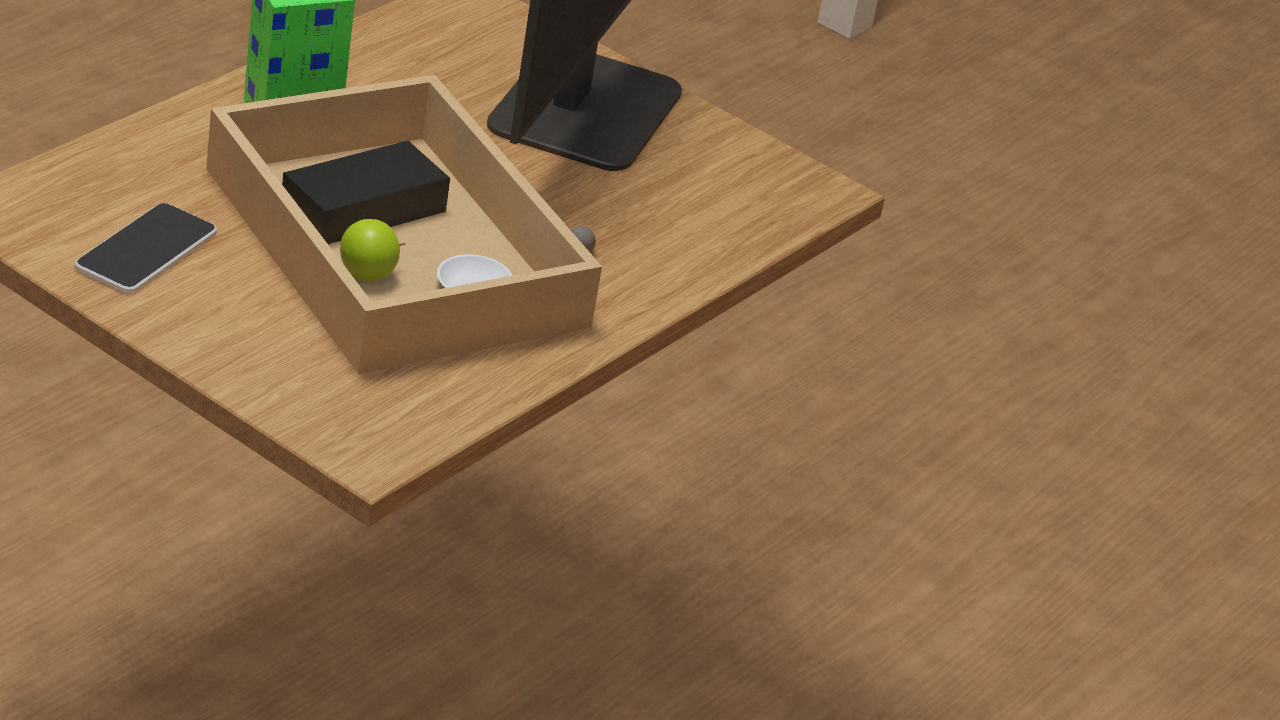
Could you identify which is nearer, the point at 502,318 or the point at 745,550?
the point at 502,318

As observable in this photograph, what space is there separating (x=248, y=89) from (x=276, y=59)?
8.6cm

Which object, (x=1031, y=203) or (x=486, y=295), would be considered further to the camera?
(x=1031, y=203)

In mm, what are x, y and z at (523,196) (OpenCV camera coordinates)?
(-120, -168, 3100)

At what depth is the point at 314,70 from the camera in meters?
3.240

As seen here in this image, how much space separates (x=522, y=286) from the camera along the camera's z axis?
9.733 ft

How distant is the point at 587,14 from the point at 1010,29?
7.459 ft

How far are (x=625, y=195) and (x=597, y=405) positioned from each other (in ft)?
3.464

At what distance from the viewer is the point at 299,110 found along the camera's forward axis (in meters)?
3.179

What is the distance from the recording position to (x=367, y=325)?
2.894m

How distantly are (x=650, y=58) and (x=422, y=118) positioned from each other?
73.96 inches

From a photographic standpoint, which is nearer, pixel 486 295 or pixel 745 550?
pixel 486 295

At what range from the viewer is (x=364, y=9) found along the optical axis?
16.745ft

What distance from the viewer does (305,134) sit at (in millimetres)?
3202

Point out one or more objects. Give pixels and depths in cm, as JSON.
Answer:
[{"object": "monitor", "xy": [583, 89], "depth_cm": 337.9}]

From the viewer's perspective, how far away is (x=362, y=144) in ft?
10.660

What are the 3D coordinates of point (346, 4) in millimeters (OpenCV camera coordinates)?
(-312, -378, 3207)

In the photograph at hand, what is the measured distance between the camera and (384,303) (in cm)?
289.7
